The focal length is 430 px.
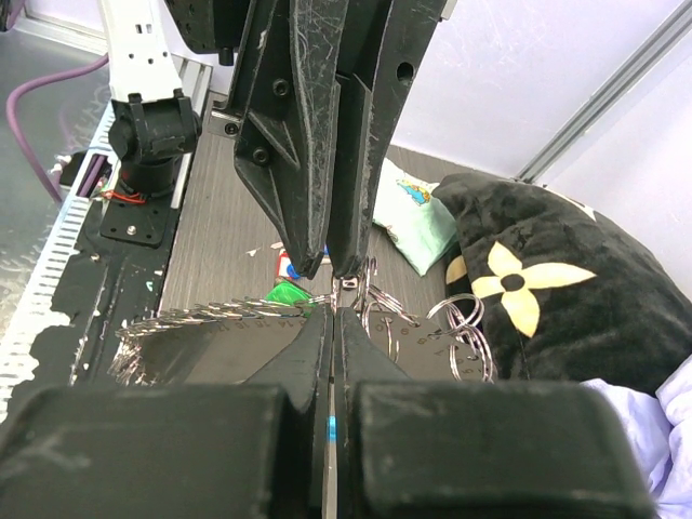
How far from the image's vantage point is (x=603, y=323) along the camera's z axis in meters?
0.45

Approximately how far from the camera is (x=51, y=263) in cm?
46.5

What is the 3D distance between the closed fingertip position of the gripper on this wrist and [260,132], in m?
0.09

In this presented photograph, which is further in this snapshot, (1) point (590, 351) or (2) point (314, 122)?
(1) point (590, 351)

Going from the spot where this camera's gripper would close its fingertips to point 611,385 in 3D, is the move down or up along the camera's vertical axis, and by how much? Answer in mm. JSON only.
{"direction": "down", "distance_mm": 101}

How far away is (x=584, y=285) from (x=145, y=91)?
520mm

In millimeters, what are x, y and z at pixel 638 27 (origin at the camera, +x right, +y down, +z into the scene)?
(516, -410, 728)

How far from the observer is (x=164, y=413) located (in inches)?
1.31

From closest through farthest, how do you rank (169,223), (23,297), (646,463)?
(646,463) → (23,297) → (169,223)

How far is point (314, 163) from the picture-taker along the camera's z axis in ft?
0.47

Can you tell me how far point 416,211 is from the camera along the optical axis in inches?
27.40

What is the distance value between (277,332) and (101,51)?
2.366 ft

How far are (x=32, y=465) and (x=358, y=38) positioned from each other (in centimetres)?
16.9

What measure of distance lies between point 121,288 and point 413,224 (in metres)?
0.43

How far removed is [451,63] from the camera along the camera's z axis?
2.512ft

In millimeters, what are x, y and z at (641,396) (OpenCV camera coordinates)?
(266, 116, 370)

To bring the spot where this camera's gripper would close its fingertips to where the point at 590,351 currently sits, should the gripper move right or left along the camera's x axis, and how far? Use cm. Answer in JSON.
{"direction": "right", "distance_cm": 26.2}

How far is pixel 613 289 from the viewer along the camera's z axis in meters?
0.47

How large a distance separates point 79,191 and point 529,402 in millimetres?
610

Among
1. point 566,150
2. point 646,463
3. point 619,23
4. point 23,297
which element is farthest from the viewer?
point 566,150

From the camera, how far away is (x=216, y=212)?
58.9 centimetres

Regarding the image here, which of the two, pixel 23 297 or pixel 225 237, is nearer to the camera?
pixel 23 297

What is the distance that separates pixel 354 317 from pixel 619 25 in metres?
0.87

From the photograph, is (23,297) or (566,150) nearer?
(23,297)

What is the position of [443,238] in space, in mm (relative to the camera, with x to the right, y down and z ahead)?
(169, -42, 692)

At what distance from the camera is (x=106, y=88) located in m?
0.63

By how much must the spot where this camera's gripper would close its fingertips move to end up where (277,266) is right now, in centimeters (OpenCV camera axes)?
(-8.3, -1.5, 42.7)
